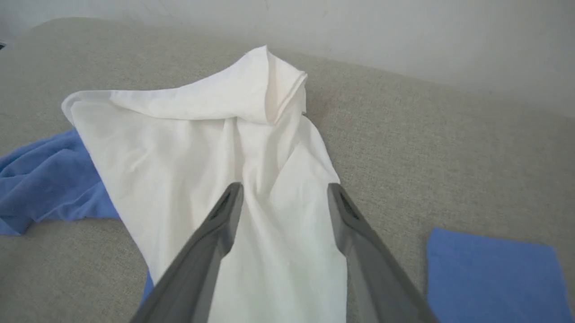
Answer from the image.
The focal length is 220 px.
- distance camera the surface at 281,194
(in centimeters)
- About 18.7 centimeters.
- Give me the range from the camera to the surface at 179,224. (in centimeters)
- Roughly 16.3 centimeters from the viewpoint.
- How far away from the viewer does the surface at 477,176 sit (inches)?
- 7.8 inches from the camera.
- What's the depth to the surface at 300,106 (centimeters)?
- It's roughly 21.9 centimeters from the lens.
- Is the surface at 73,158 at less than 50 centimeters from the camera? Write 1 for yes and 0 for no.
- 1
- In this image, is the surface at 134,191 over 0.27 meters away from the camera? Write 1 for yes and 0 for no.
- 0
